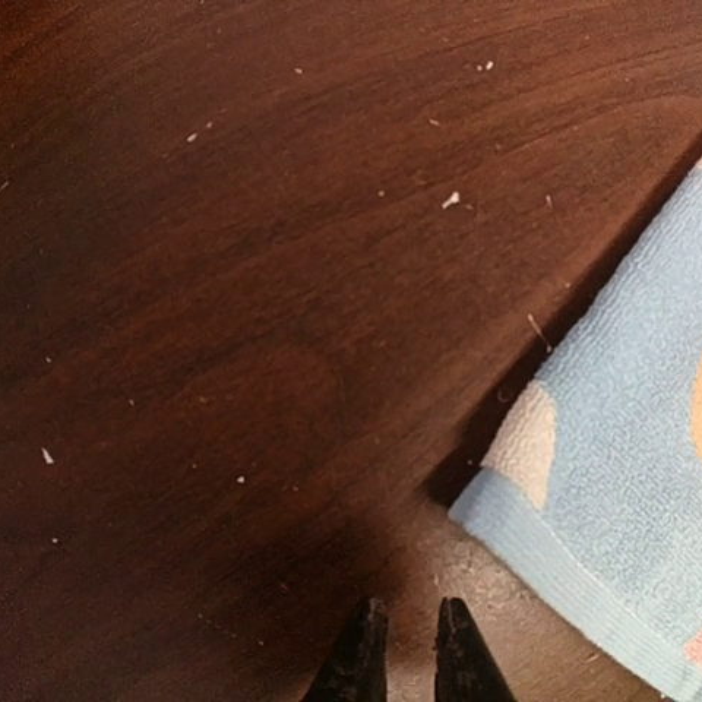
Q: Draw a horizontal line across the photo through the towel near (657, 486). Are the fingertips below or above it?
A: below
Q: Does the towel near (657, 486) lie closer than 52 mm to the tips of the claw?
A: nope
